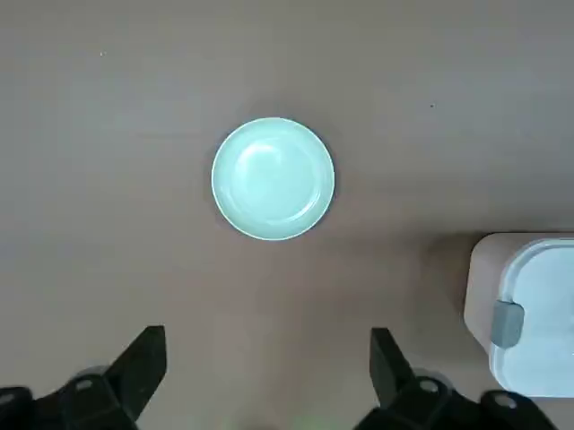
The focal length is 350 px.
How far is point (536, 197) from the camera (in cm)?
59.7
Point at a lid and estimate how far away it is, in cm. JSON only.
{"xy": [534, 367], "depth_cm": 49.3}
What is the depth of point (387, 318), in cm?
63.9
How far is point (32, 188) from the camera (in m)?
0.59
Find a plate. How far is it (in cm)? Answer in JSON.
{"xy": [273, 170], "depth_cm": 57.6}
